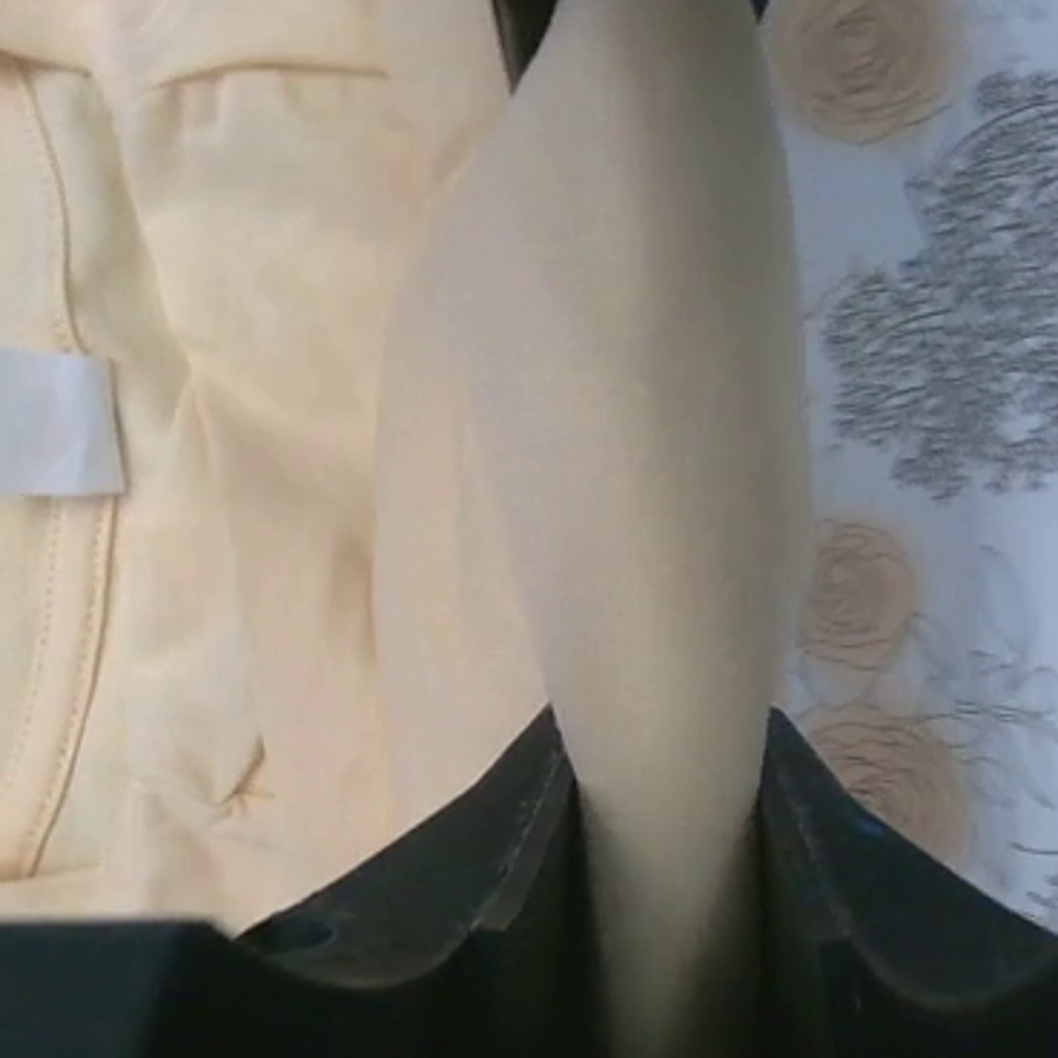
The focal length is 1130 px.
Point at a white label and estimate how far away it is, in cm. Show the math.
Position in the image: (30, 414)
Endpoints: (32, 351), (32, 494)
Size in the image = 494 − 351 = 143 px
Physical size ≈ 2.5 cm
Distance = focal length × physical size / size in the image = 1130 × 2.5 / 143 = 19.8 cm
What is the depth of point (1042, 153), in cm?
21.1
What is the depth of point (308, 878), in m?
0.20
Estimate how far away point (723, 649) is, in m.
0.12
